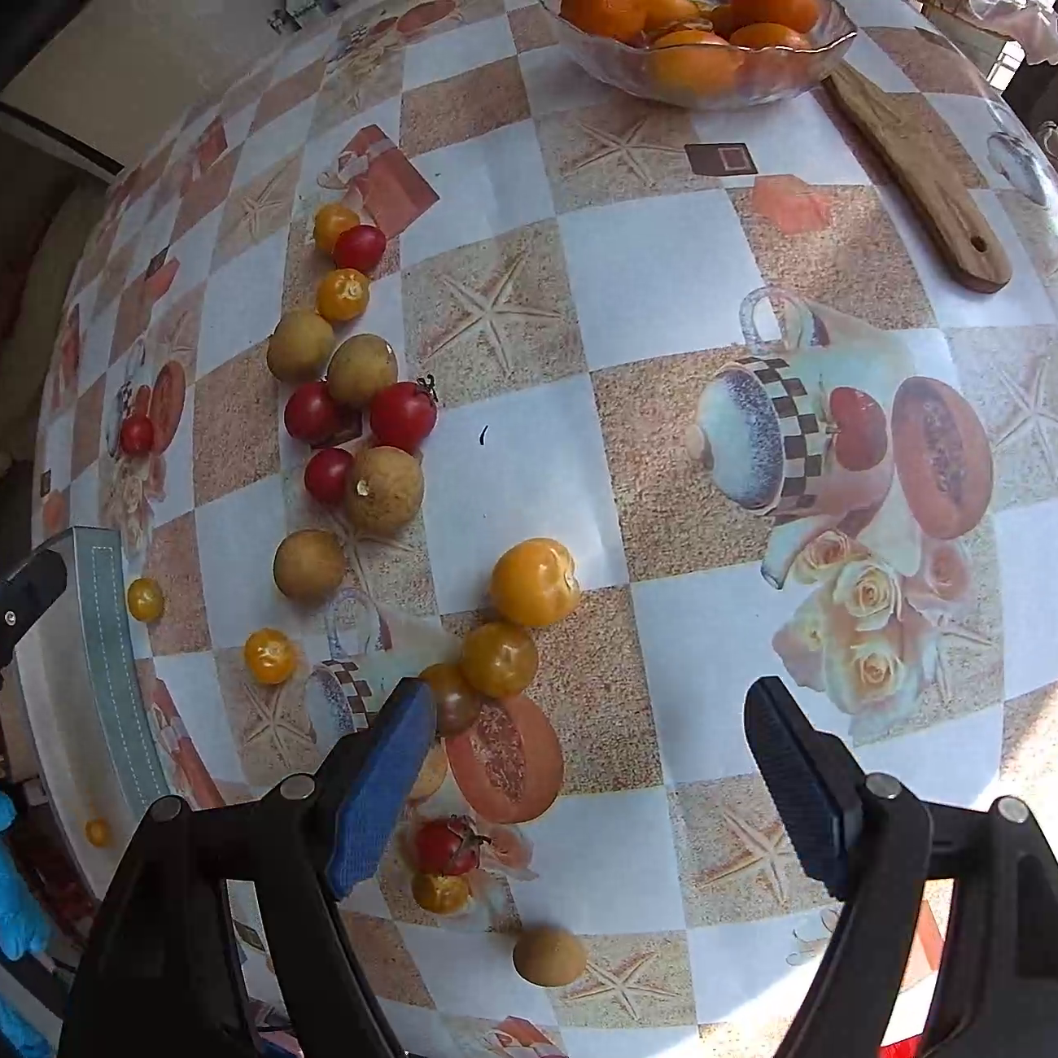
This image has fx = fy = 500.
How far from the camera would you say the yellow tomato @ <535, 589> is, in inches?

around 5.2 inches

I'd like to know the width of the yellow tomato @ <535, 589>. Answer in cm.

around 2.3 centimeters

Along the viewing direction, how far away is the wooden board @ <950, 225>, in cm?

around 11.7 centimeters

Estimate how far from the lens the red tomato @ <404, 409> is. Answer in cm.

around 14.2 centimeters

